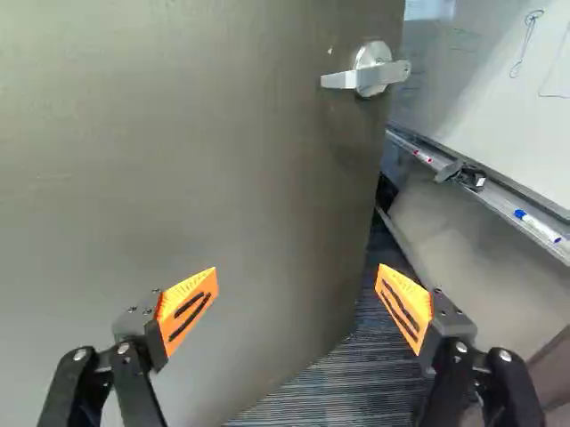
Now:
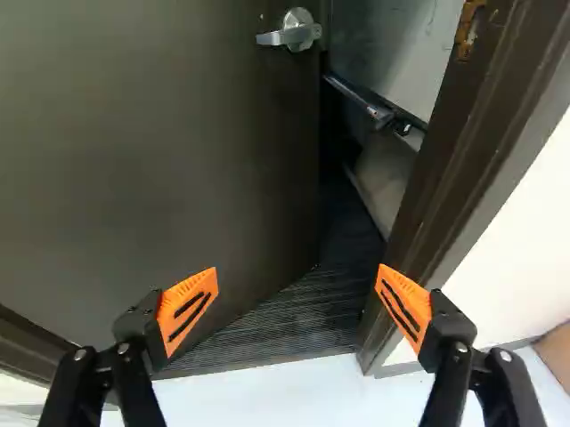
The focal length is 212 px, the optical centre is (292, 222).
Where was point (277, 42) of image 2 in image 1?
[351, 84]
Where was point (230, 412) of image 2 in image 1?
out of view
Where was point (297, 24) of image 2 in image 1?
[372, 63]
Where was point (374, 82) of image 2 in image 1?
[423, 125]
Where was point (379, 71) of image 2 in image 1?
[433, 115]
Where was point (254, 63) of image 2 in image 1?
[312, 110]
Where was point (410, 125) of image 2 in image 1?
[484, 179]
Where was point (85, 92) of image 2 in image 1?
[71, 152]
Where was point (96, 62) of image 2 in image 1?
[90, 110]
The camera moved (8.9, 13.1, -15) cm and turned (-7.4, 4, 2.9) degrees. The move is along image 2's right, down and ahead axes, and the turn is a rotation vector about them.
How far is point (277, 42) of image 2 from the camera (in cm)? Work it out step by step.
In image 1: (351, 84)
Lens distortion: small
Corrected for the turn = (351, 84) rotated by (7.4, -4, -2.9) degrees = (332, 41)
Shift in x = 332 - 277 = 55 px
Pixels from centre = 332 - 292 = 40 px
Depth = (focal length * move right - pixels from centre * move ahead) / shift = (212 * 8.9 - 40 * (-15)) / 55 = (1886.8 - (-600)) / 55 = 2486.8 / 55 = 45.2 cm
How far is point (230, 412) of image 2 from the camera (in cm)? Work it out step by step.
In image 1: out of view, so can't triangulate
Depth ≈ 76.1 cm
